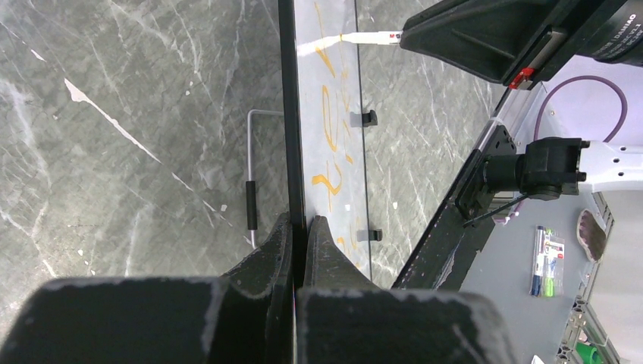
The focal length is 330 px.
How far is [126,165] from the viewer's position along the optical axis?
297 mm

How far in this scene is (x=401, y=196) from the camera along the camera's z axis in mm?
478

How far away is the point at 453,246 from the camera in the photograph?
531 millimetres

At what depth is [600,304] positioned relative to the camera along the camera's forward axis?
994mm

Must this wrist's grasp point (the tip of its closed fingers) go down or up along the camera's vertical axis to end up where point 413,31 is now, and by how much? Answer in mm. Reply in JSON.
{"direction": "up", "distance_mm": 129}

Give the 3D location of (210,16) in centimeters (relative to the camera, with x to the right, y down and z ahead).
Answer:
(-11.5, -17.5, 33.9)

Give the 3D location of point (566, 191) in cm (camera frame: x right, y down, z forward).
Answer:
(35.2, 1.1, 46.4)

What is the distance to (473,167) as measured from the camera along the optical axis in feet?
1.830

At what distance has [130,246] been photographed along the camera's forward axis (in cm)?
29.7

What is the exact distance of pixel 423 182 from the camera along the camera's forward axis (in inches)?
19.79

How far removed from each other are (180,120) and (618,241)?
46.88 inches

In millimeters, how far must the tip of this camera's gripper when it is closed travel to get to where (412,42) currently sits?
173

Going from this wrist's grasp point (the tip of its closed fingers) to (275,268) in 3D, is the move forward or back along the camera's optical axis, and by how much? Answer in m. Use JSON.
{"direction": "back", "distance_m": 0.065}

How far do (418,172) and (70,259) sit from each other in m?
0.433

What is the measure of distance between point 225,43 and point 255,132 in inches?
3.86

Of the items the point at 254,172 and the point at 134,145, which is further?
the point at 254,172

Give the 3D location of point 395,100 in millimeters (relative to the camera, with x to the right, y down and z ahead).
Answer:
(109, -122, 476)

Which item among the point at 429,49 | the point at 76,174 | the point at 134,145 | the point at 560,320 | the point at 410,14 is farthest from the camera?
the point at 560,320

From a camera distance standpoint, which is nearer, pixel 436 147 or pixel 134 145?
pixel 134 145

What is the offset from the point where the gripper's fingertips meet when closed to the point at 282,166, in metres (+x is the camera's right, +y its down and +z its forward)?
(-0.038, -0.038, 0.230)

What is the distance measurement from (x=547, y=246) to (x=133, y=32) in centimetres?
80.4

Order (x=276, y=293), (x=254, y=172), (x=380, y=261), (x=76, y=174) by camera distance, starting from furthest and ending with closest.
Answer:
(x=380, y=261), (x=254, y=172), (x=76, y=174), (x=276, y=293)

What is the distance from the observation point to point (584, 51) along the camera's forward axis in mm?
209

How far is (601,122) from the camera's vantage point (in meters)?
0.689

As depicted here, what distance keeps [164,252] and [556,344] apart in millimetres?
838

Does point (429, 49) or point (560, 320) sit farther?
point (560, 320)

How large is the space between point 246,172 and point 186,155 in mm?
64
